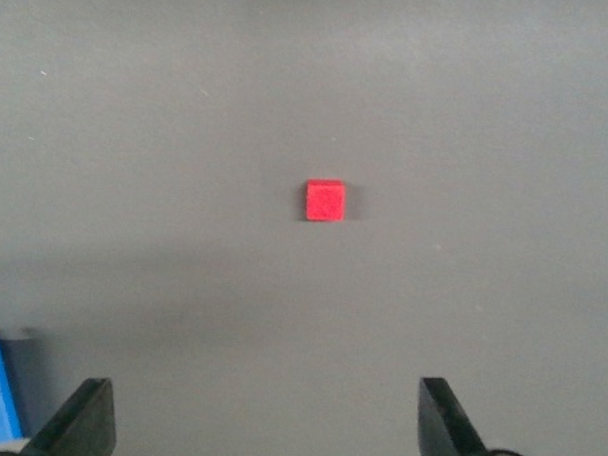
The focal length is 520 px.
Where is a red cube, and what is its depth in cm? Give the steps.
Position in the image: (327, 194)
Edges: (326, 180), (326, 221)
Apparent size = 221 - 180 = 41 px
Actual size ≈ 4.1 cm
Depth = focal length · actual size / apparent size = 520 · 4.1 / 41 = 52.0 cm
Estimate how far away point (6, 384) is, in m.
0.578
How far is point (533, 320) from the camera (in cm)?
58.6
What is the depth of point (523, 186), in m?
0.555
